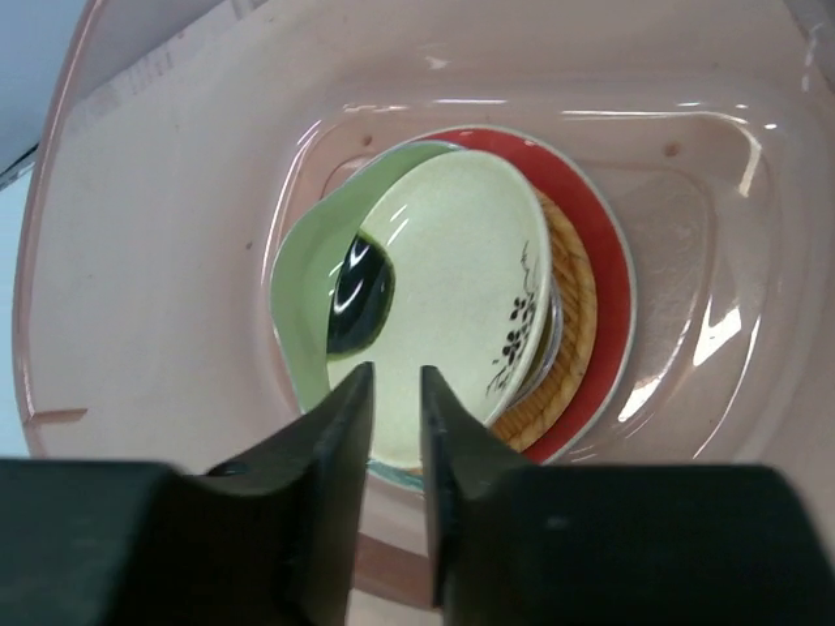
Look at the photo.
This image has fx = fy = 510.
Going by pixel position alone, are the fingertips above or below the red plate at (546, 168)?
below
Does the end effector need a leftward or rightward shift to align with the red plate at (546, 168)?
right
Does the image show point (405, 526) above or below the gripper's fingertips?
below
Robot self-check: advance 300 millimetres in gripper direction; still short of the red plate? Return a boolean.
false
